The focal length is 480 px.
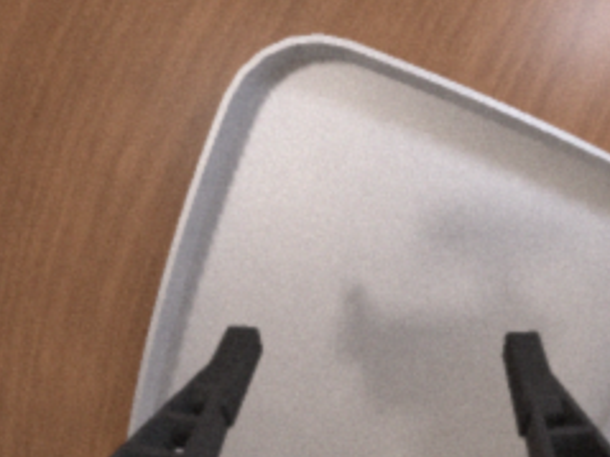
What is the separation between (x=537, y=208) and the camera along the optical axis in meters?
0.235

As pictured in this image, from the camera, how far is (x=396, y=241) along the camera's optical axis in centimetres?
24.6

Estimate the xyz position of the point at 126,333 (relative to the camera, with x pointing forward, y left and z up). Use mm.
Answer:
(276, 110, -63)

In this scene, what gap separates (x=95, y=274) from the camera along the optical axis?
0.274 meters

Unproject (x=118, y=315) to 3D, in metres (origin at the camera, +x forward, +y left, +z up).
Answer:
(0.275, 0.114, -0.052)

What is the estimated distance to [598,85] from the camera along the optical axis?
0.736ft

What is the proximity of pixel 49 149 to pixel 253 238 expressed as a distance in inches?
5.64

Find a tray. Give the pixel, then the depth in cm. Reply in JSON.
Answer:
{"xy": [412, 289], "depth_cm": 24.9}

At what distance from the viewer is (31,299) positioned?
0.283 meters

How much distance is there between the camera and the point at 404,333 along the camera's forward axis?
0.252 metres

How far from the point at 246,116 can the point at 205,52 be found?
4.5 cm

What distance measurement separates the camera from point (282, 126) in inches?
9.70

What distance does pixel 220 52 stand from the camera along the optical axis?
24.9 cm
